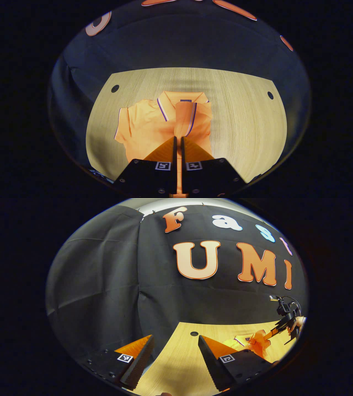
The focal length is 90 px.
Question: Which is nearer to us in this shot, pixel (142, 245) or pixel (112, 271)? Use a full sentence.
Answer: In this photo, of pixel (142, 245) and pixel (112, 271), the one closer to the camera is pixel (112, 271).

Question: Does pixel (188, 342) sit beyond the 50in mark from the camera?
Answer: Nope

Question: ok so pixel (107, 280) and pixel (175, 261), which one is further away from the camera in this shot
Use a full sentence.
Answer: Of pixel (107, 280) and pixel (175, 261), the camera is farther from pixel (175, 261).

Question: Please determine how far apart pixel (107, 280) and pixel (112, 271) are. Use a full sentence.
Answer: The segment joining pixel (107, 280) and pixel (112, 271) has a length of 2.9in.

